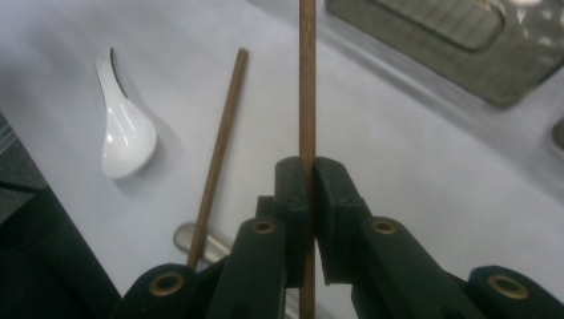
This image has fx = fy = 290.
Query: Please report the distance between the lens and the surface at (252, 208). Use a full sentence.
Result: From the viewpoint of this photo, the surface at (252, 208) is 18.6 cm away.
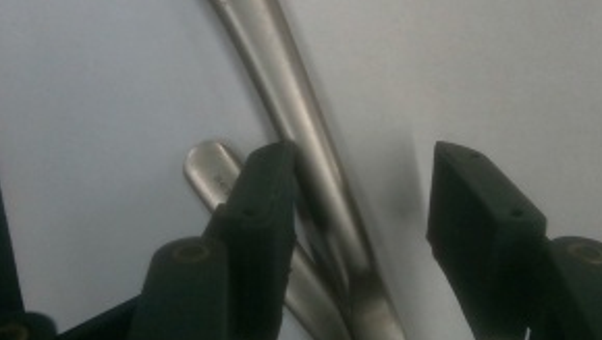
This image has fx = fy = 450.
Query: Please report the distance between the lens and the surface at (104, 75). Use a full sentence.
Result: From the viewpoint of this photo, the surface at (104, 75) is 11.2 cm away.
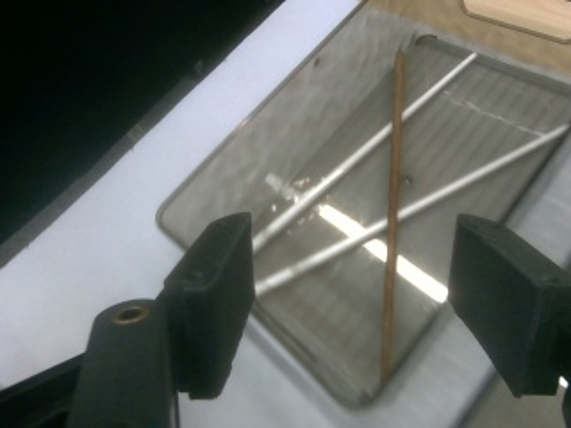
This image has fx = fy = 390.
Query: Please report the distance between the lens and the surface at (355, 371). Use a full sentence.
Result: From the viewpoint of this photo, the surface at (355, 371) is 22.5 cm away.
